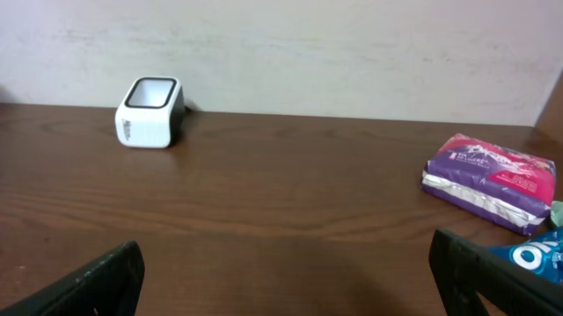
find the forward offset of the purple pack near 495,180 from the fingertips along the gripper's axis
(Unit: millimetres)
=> About 225 millimetres.
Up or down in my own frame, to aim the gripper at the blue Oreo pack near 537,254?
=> Down.
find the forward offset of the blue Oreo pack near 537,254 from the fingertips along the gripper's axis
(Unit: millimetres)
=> About 135 millimetres.
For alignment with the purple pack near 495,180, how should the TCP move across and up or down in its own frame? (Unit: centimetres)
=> Right 25.7 centimetres and down 9.4 centimetres.
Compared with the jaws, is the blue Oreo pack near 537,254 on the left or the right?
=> Right.
